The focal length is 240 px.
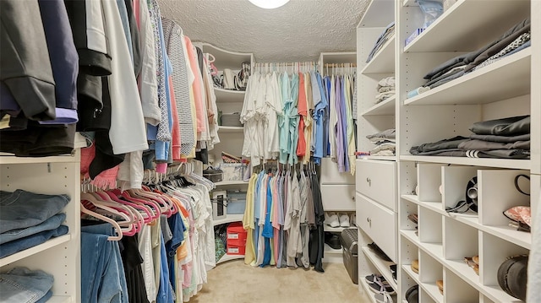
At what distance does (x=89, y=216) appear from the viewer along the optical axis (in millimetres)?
1021

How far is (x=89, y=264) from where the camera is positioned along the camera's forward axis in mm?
879

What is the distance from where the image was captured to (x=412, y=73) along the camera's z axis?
1.30 m

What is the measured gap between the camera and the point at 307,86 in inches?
93.2

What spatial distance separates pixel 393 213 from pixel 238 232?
1.61 m

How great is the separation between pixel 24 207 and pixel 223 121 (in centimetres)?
190

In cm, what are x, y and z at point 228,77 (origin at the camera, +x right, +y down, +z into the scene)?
(-44, -77, 254)

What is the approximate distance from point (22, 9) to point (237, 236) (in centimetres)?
234

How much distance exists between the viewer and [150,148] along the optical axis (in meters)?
1.00

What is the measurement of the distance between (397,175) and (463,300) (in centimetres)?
59

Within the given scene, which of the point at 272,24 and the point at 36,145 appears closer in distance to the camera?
the point at 36,145

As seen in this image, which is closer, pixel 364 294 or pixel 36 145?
pixel 36 145

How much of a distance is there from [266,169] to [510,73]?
2.08 metres

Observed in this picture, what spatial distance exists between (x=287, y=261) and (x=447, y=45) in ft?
6.85

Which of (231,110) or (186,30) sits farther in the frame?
(231,110)

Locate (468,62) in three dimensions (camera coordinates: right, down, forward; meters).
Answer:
(0.75, -0.34, 0.93)

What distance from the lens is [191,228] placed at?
1.56 metres

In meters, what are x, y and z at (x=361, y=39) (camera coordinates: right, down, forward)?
(0.75, -0.93, 2.01)

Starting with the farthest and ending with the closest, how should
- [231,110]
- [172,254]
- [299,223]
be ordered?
[231,110] → [299,223] → [172,254]

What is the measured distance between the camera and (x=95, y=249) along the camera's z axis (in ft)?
2.89

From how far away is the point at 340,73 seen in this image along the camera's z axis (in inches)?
104

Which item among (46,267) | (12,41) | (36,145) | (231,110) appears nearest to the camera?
(12,41)

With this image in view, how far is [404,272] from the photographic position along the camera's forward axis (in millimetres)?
1308
